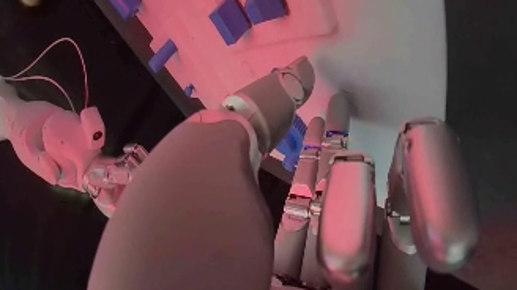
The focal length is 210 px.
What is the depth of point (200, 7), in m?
0.158
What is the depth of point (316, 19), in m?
0.100
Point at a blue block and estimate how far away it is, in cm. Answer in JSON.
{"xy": [230, 18], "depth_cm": 12.3}
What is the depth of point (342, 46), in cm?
10.8
